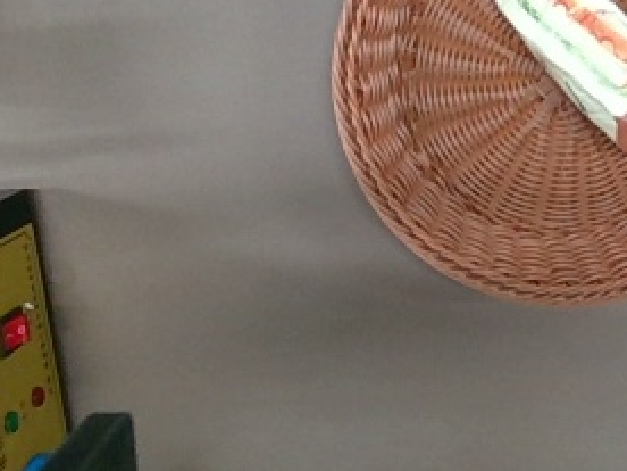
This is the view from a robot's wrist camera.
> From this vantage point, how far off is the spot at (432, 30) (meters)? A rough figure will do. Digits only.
0.57
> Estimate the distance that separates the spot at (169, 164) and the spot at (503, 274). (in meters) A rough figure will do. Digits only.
0.25
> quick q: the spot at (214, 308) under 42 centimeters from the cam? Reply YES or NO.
NO
